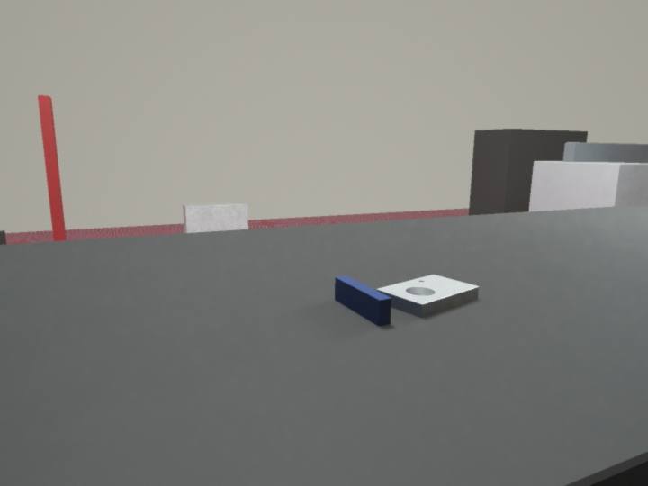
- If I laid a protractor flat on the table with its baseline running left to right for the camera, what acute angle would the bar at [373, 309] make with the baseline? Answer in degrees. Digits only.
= 63
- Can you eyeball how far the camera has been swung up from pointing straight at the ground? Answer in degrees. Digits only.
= 78
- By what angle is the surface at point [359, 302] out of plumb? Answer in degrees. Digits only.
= 0
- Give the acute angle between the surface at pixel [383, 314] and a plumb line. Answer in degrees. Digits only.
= 0
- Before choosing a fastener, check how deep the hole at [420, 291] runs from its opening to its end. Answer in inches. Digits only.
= 0.2
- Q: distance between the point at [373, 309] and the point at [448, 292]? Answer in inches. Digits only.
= 2.8
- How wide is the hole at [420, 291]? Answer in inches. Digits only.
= 0.9
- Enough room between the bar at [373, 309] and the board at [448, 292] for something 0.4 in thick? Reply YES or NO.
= YES
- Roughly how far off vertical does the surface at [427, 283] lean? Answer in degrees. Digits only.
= 89
